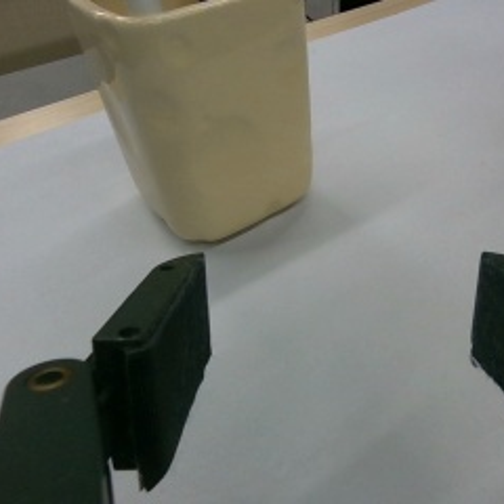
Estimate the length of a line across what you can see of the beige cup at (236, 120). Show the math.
True span: about 9.1 cm
Opposite edges: (112, 120), (309, 120)
Span in the image = 309 - 112 = 197 px
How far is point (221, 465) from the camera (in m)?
0.16
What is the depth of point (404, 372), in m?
0.18
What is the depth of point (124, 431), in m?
0.07
